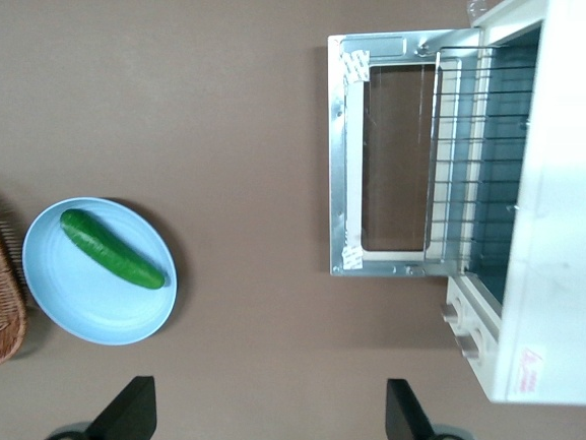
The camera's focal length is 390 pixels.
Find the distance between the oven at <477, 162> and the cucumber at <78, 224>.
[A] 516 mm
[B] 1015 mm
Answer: [A]
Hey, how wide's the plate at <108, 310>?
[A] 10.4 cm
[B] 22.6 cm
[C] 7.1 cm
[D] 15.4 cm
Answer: [B]
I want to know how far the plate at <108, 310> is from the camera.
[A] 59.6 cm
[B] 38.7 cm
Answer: [A]
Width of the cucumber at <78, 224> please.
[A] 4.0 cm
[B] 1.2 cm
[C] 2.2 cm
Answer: [A]
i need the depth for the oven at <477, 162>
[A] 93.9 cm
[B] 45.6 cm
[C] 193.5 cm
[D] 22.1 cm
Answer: [B]
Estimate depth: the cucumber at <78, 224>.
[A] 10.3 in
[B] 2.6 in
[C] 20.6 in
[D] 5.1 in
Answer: [C]
